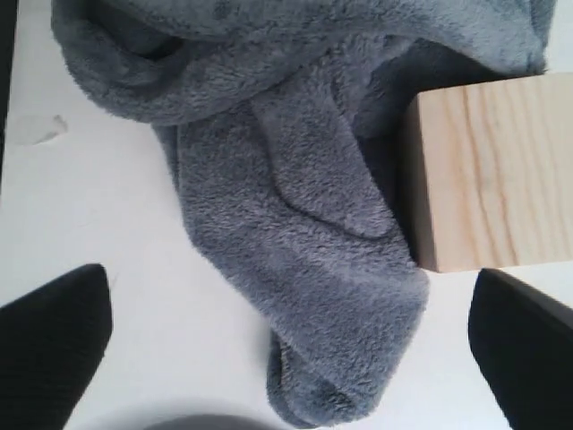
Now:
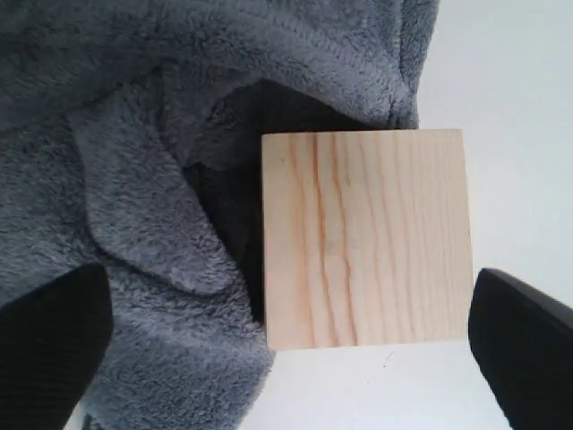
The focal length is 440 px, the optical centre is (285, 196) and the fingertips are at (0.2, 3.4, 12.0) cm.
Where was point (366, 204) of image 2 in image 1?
[516, 143]
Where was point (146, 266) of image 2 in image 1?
[325, 215]
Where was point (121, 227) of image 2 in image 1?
[308, 182]
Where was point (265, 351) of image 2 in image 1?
[423, 287]
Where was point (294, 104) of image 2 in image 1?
[433, 69]
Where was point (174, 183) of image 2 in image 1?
[348, 141]
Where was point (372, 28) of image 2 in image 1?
out of view
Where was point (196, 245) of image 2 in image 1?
[365, 193]
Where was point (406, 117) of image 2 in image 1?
[541, 67]
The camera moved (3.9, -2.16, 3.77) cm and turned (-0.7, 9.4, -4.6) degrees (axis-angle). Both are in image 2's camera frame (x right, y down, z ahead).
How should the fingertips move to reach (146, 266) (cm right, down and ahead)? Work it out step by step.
In image 1: (325, 215)
Lens distortion: small
With the camera's turn undone = (325, 215) rotated by (0.7, -9.4, 4.6) degrees = (251, 210)
Disparity in x = 251 - 146 = 105 px
Pixels from centre = 251 - 285 = -34 px
Depth = (focal length × move right - pixels from centre × move ahead) / disparity = (440 × 3.9 - (-34) × 3.77) / 105 = (1716 - (-128.18)) / 105 = 1844.18 / 105 = 17.6 cm
Right of the camera = (x - centre x) × depth / focal length = (146 - 285) × 17.6 / 440 = -5.6 cm
Down from the camera = (y - centre y) × depth / focal length = (266 - 196) × 17.6 / 440 = 2.8 cm
Offset = (right, down, depth) - fingertips = (-5.6, 2.8, 17.6) - (0.2, 3.4, 12.0) = (-5.8, -0.6, 5.6) cm
Is that point where the fingertips would close? no
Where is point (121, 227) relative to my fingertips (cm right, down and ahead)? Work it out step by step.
In image 1: (308, 182)
Lens distortion: small
With the camera's turn undone = (308, 182) rotated by (0.7, -9.4, 4.6) degrees = (237, 176)
Disparity in x = 237 - 121 = 116 px
Pixels from centre = 237 - 285 = -48 px
Depth = (focal length × move right - pixels from centre × move ahead) / disparity = (440 × 3.9 - (-48) × 3.77) / 116 = (1716 - (-180.96)) / 116 = 1896.96 / 116 = 16.4 cm
Right of the camera = (x - centre x) × depth / focal length = (121 - 285) × 16.4 / 440 = -6.1 cm
Down from the camera = (y - centre y) × depth / focal length = (227 - 196) × 16.4 / 440 = 1.2 cm
Offset = (right, down, depth) - fingertips = (-6.1, 1.2, 16.4) - (0.2, 3.4, 12.0) = (-6.3, -2.2, 4.4) cm
Is that point where the fingertips would close? no
